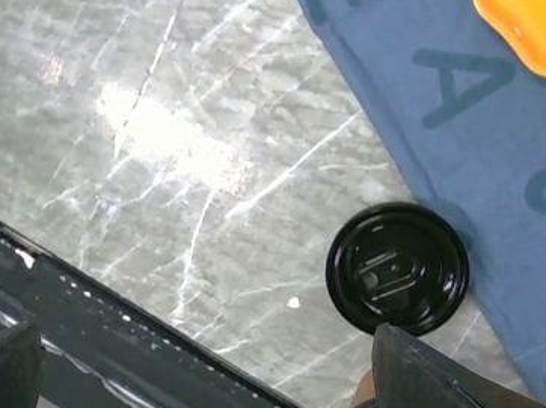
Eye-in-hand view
(1) Which sideways direction is away from the cloth seen at (411, 57) for the gripper, left or right?
Solution: left
(2) Would the fingertips end up beyond the cloth seen at (411, 57) if the gripper moved forward exactly 620 mm? Answer yes or no.
Solution: yes
